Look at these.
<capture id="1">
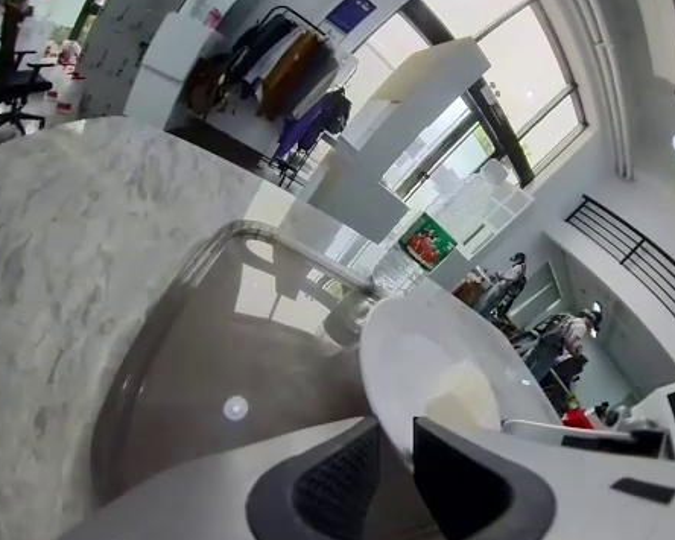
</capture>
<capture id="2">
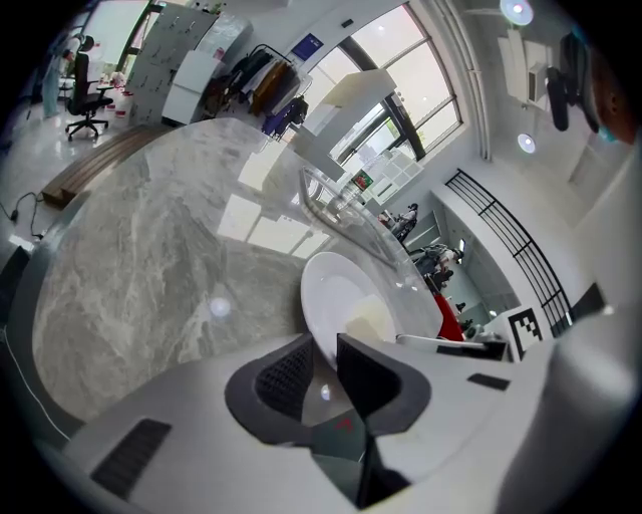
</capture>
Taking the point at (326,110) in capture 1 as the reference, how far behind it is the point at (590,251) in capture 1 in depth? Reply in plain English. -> 41.0 cm behind.
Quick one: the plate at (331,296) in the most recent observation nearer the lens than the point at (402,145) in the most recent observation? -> yes
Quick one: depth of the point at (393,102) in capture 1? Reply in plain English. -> Its depth is about 136.4 cm.
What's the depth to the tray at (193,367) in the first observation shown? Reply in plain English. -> The depth is 10.9 cm.
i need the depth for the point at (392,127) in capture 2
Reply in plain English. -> I'd say 270.2 cm.
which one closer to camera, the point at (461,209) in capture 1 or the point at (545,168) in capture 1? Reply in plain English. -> Closer: the point at (461,209) in capture 1
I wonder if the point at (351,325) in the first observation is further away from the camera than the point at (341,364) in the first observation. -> yes
